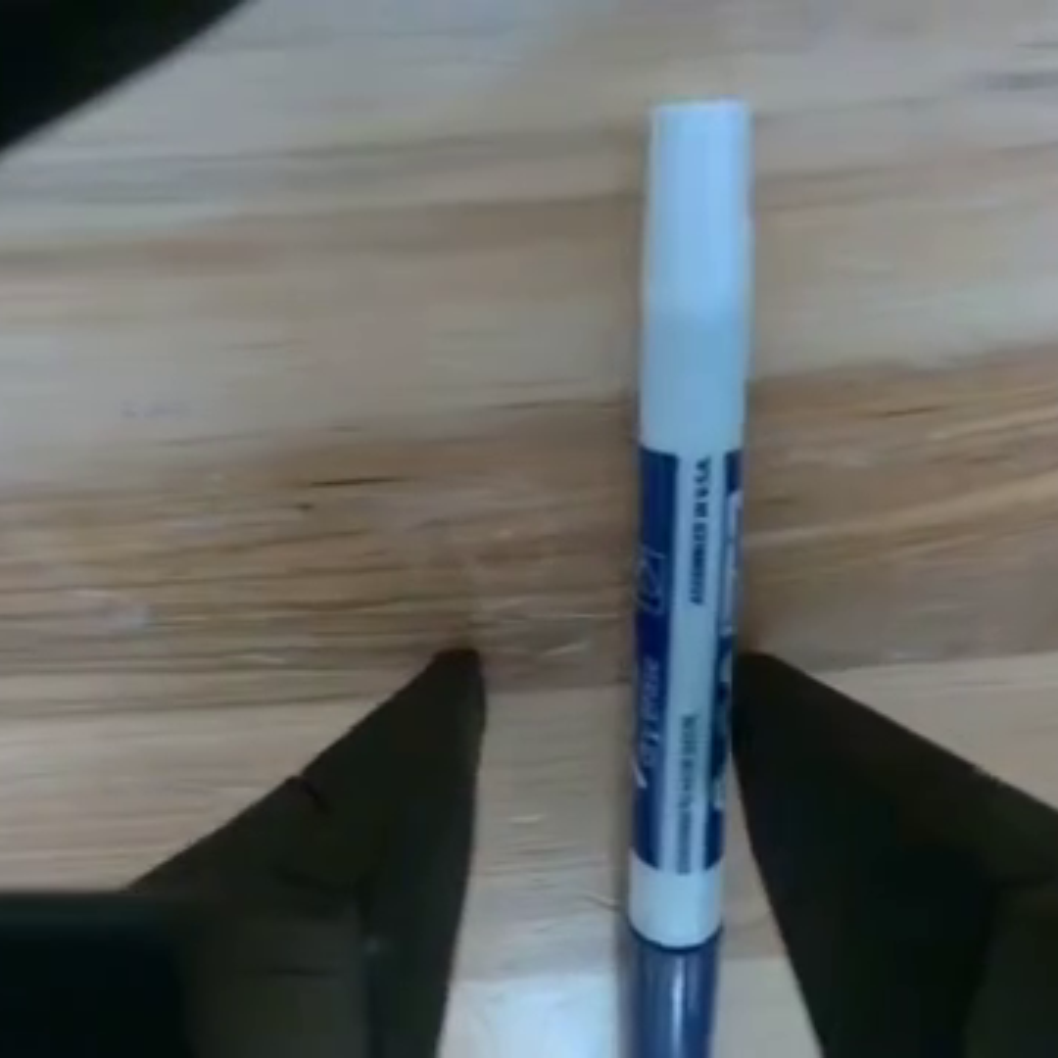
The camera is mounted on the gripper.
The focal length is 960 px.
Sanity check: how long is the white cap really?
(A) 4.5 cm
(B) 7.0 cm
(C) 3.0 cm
C

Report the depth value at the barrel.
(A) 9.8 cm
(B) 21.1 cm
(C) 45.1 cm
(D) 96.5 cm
A

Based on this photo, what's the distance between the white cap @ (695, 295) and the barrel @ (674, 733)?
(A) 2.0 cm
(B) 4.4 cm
B

